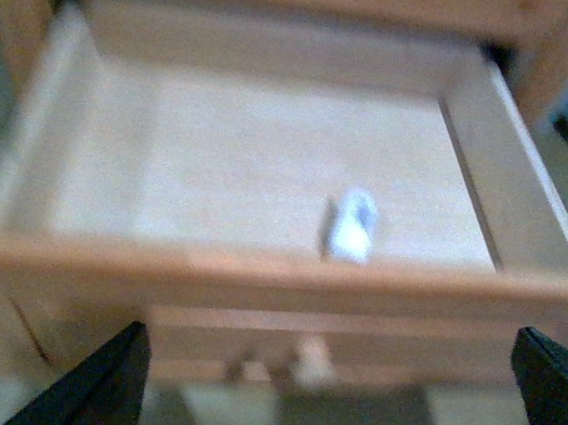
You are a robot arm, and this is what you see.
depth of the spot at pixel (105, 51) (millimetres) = 443
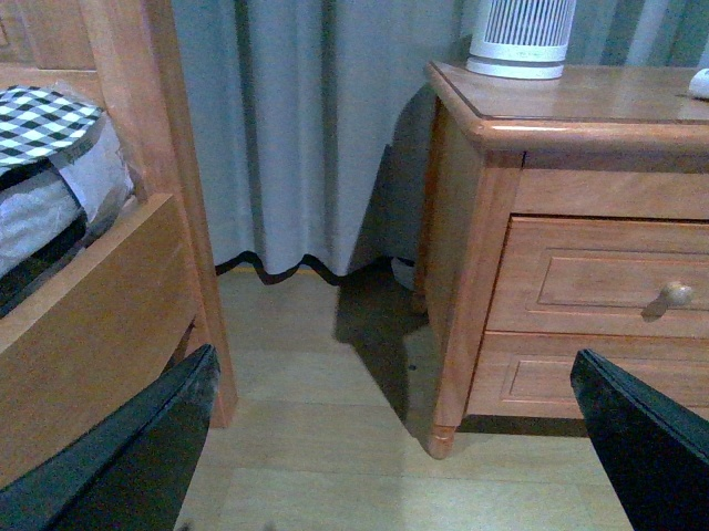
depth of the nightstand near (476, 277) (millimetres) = 462
